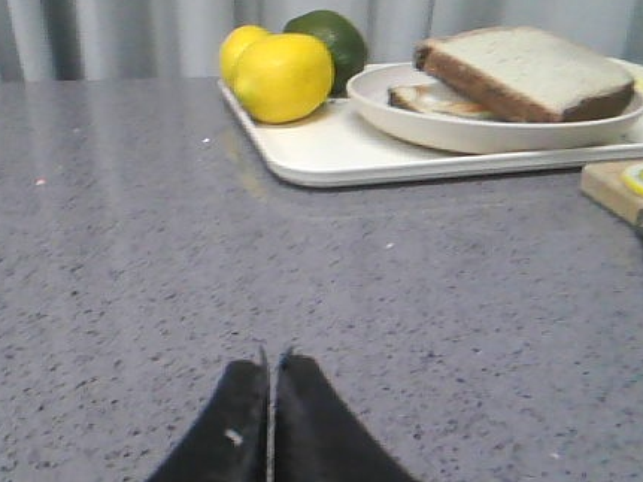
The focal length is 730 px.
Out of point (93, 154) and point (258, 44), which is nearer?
point (93, 154)

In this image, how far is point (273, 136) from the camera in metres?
0.511

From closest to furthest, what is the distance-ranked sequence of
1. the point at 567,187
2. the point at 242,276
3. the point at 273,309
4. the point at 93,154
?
1. the point at 273,309
2. the point at 242,276
3. the point at 567,187
4. the point at 93,154

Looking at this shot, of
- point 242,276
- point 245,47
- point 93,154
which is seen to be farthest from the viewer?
point 245,47

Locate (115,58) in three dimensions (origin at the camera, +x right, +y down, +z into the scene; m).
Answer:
(-0.195, -0.173, 0.681)

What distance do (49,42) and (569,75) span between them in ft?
1.482

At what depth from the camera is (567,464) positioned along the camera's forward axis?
22.1 cm

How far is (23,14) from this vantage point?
63.7 centimetres

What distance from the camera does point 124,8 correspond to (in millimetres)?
670

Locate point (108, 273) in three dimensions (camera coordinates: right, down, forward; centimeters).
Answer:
(-9.6, 1.5, 32.2)

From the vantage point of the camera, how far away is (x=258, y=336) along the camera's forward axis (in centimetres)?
27.6

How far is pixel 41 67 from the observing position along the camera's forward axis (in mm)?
660

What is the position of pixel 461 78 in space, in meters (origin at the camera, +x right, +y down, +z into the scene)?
(0.090, -0.105, 0.478)

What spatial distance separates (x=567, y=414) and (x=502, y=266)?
0.099 meters

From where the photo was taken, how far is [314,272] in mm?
323

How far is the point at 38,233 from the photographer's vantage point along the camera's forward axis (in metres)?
0.361

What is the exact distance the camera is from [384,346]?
0.882 feet

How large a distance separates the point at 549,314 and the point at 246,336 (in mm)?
118

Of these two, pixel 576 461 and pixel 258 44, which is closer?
pixel 576 461

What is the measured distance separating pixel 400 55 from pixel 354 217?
39.4 cm

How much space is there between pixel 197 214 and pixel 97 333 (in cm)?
11.9

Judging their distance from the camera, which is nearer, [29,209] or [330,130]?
[29,209]

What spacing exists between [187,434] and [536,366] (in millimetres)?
192
